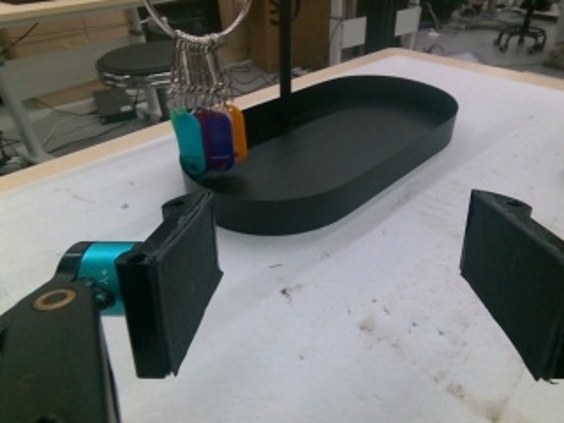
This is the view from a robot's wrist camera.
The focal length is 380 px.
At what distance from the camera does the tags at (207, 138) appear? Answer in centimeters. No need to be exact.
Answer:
30 cm
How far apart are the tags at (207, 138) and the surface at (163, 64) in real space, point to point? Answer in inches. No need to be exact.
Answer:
34 in
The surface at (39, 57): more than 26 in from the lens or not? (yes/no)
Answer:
Yes
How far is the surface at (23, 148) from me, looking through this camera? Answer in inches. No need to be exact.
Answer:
65 in
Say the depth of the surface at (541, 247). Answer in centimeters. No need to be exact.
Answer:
7 cm
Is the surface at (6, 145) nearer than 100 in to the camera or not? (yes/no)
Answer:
Yes
